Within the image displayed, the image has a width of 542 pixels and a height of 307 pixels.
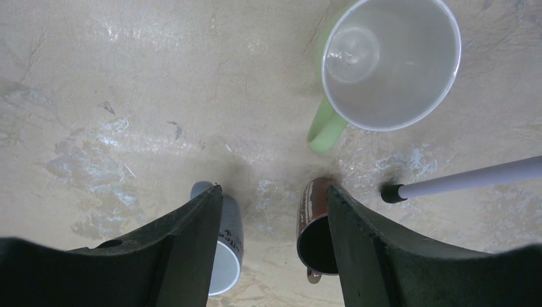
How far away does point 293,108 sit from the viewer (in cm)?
27.5

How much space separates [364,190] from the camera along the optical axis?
31.2 centimetres

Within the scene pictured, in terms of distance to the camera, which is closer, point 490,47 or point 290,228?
point 490,47

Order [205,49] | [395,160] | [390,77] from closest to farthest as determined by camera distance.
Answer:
1. [390,77]
2. [205,49]
3. [395,160]

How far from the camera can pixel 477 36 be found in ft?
0.814

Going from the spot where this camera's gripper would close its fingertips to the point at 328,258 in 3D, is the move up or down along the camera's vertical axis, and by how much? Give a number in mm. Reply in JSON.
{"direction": "down", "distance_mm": 68}

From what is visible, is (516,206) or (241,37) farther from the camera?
(516,206)

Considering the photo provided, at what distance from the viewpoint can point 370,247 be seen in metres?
0.082

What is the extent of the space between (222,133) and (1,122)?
0.749ft

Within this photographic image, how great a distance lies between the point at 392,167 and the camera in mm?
300

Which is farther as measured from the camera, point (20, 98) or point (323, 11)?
point (20, 98)

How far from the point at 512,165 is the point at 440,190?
0.059 meters

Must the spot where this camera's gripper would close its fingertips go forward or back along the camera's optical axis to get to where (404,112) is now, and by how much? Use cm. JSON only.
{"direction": "forward", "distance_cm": 3.6}

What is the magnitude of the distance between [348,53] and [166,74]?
0.561 ft

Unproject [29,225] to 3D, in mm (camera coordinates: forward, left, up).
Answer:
(335, 302, -83)

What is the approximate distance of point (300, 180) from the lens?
30.8cm

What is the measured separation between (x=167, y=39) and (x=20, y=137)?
196 mm

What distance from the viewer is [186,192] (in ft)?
1.034

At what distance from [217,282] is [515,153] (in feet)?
1.099

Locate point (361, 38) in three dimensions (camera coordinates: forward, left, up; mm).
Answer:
(245, -76, 105)

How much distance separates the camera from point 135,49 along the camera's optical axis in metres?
0.255

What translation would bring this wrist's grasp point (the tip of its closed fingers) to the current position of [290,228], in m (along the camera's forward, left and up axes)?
(0.185, -0.019, -0.058)

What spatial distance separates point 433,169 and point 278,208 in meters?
0.176

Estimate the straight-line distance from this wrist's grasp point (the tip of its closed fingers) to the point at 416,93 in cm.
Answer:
12.5

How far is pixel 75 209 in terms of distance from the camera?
1.067ft

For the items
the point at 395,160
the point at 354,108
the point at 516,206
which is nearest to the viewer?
the point at 354,108

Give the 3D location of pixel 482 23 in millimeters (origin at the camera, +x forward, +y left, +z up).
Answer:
(244, -184, 119)
